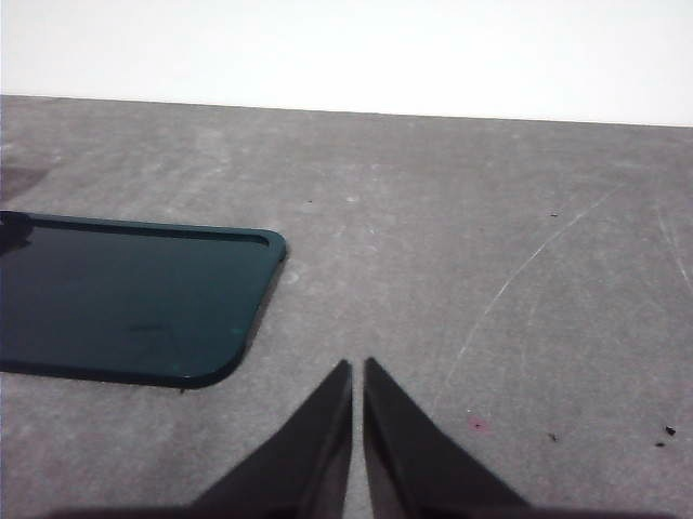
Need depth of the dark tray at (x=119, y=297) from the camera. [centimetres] 32.9
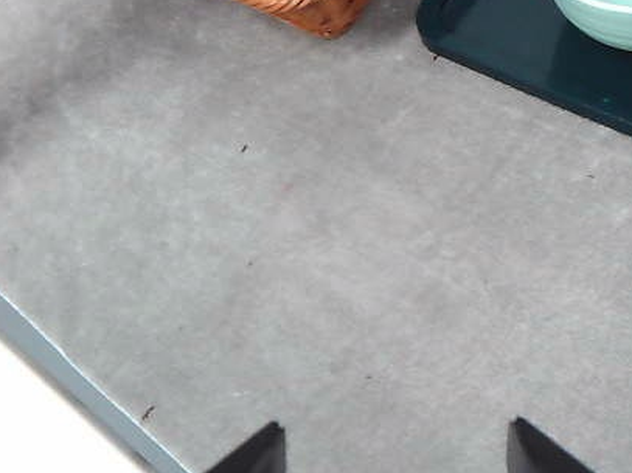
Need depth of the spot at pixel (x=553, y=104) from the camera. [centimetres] 35.5
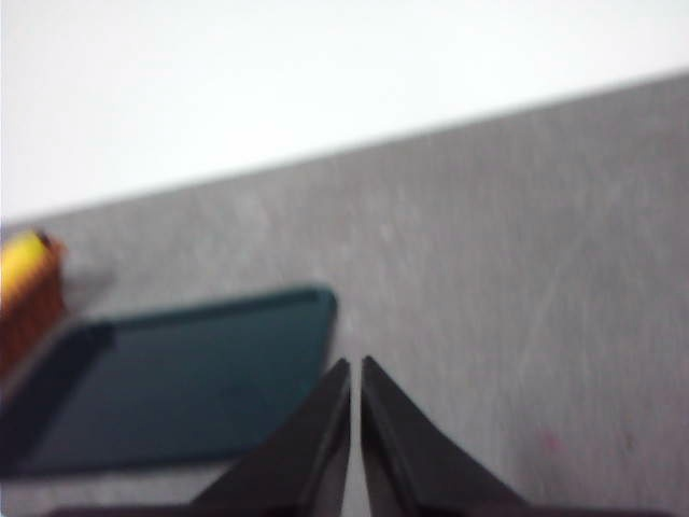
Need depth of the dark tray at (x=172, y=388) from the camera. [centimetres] 36.6
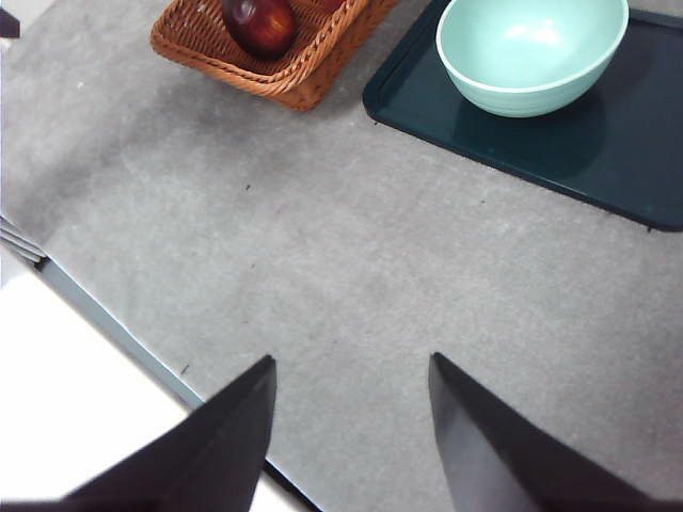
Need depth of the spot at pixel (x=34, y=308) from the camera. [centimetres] 42.8
